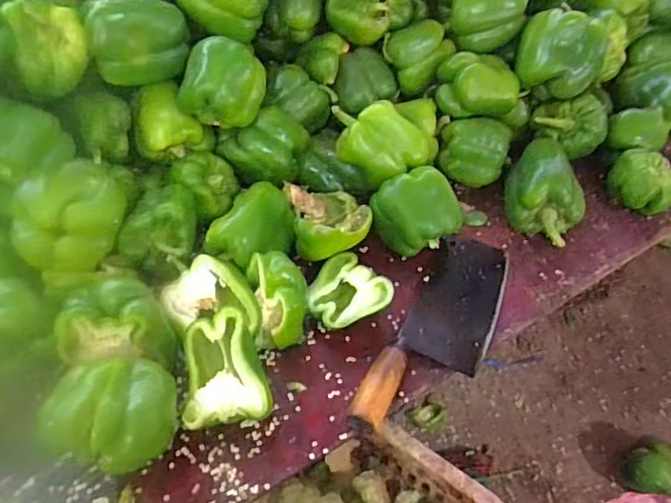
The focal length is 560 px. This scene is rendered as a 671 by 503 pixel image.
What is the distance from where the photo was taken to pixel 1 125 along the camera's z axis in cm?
55.8

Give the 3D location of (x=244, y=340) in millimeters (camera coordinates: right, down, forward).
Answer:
(-84, 83, 527)

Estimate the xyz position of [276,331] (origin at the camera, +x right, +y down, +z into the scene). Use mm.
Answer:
(-56, 78, 543)

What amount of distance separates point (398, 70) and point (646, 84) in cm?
37.3

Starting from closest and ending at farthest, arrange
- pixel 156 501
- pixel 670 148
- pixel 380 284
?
pixel 156 501, pixel 380 284, pixel 670 148

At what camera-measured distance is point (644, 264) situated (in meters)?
1.057

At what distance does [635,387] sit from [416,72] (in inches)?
24.99

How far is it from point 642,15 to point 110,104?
0.733 meters

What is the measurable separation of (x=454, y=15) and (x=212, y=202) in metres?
0.381

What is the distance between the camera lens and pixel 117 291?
512 mm

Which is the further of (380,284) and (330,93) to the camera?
(330,93)

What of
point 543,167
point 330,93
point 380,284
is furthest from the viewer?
point 330,93

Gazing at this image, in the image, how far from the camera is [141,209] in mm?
594

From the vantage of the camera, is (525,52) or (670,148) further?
(670,148)

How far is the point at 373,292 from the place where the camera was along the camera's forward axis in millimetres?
581

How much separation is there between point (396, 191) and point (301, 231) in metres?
0.114

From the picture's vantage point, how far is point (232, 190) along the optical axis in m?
0.681

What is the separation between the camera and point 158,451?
1.678ft

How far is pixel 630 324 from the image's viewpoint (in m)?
0.980

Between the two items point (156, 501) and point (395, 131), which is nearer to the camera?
point (156, 501)

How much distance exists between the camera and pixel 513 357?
0.935 metres

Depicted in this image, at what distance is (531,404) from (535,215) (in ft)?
1.204

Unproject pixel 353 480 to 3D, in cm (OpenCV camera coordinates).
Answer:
(1.9, 23.7, 57.9)
